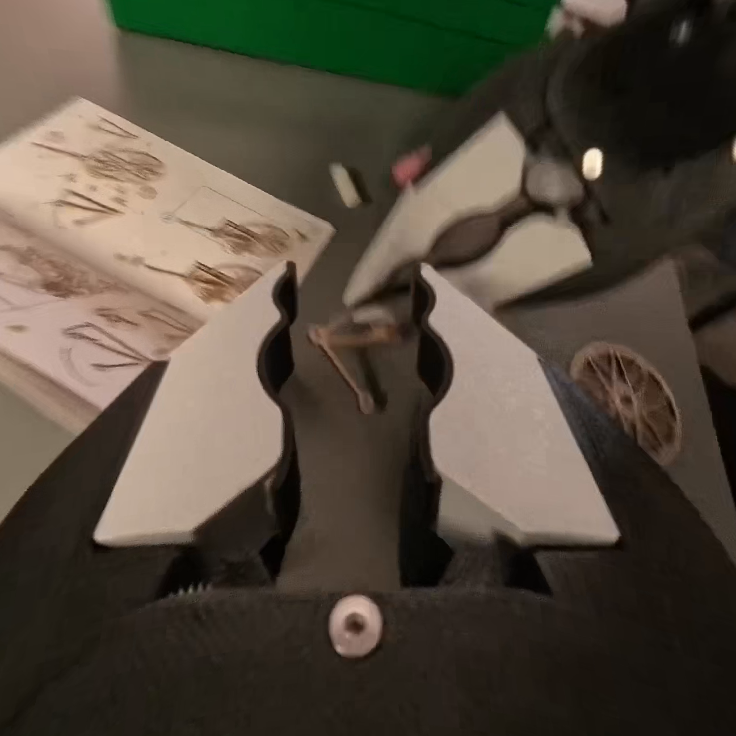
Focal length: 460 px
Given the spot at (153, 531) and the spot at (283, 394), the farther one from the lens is the spot at (283, 394).
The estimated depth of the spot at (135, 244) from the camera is 21.5 centimetres.
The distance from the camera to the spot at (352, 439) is 20.8 centimetres.
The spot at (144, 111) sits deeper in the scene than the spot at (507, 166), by 9.1 centimetres.
